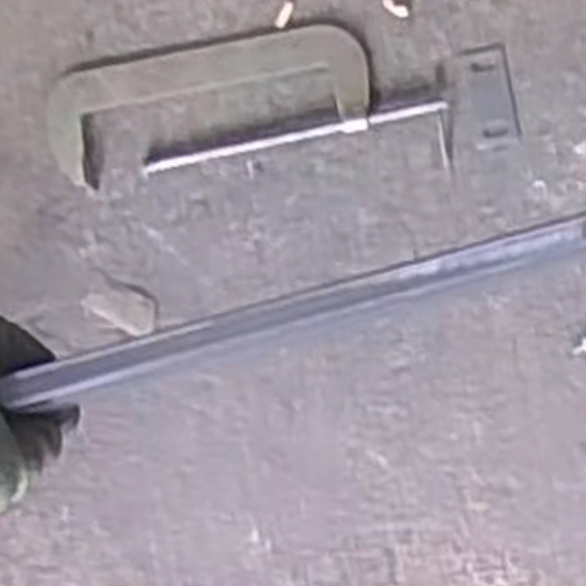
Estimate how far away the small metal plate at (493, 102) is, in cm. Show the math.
Edges: (481, 46), (501, 145)
Physical size ≈ 9.7 cm
Apparent size = √((501 − 481)² + (145 − 46)²) = 101 px
Focal length ≈ 1290 px
Depth = focal length × physical size ÷ apparent size = 1290 × 9.7 ÷ 101 = 123.9 cm
